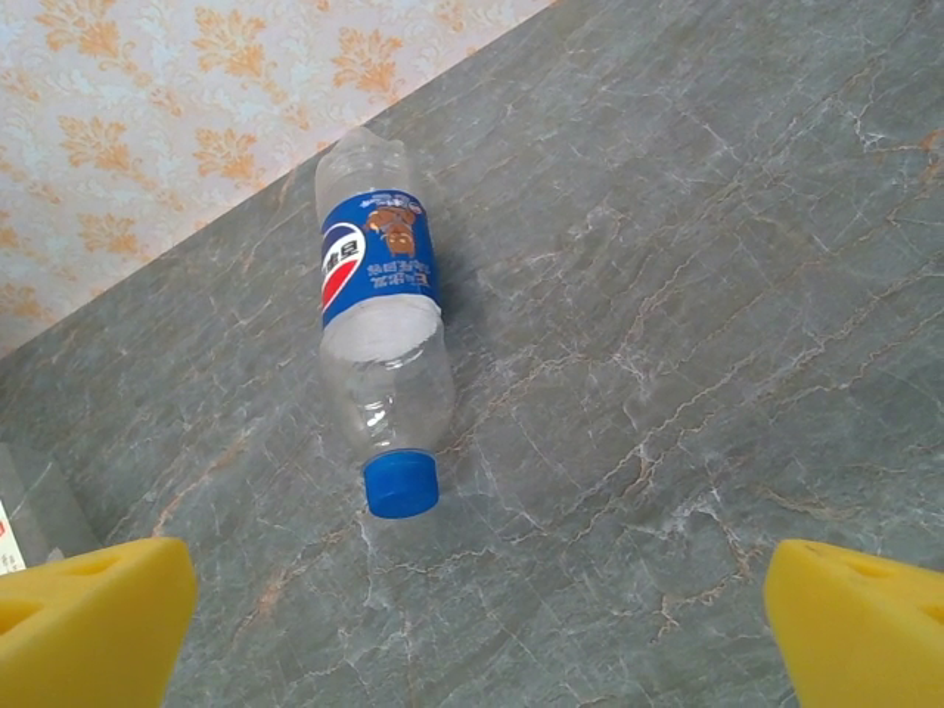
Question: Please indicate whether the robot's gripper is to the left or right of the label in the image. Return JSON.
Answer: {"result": "right"}

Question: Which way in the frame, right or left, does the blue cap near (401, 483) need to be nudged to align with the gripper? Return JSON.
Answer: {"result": "right"}

